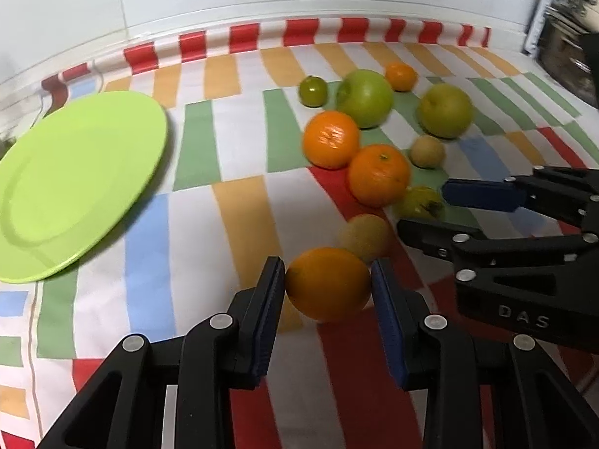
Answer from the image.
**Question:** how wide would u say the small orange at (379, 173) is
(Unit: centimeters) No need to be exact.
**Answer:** 4 centimeters

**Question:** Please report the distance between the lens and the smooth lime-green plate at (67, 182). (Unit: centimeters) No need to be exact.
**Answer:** 18 centimeters

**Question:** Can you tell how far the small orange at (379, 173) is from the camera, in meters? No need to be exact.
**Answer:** 0.18 meters

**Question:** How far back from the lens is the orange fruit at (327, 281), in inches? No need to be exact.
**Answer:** 4 inches

